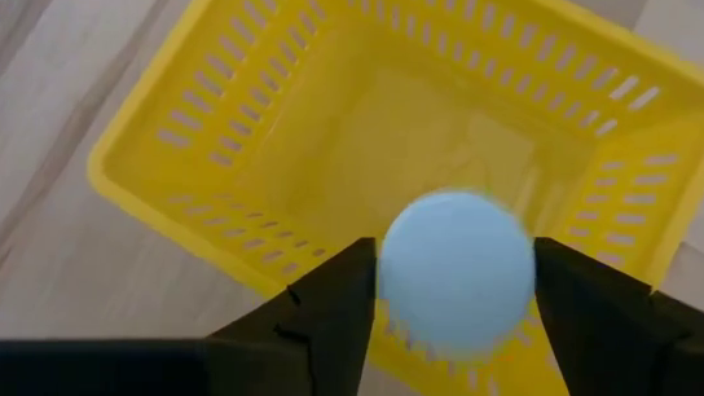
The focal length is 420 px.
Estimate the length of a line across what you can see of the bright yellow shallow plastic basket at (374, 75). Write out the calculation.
Real span ≈ 15.1 cm
Edge pixels: (176, 28), (664, 270)
Apparent span = √((664 - 176)² + (270 - 28)²) = 545 px
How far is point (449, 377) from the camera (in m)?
0.11
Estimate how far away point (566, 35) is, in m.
0.13
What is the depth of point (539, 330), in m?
0.13
